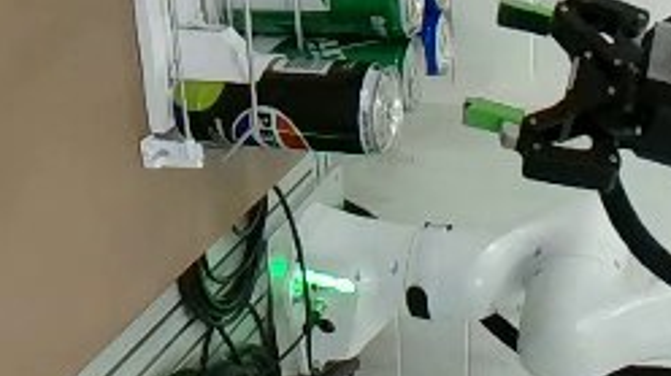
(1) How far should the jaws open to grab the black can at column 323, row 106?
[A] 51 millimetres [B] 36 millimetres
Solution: A
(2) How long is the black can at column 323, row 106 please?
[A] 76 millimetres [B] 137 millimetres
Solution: B
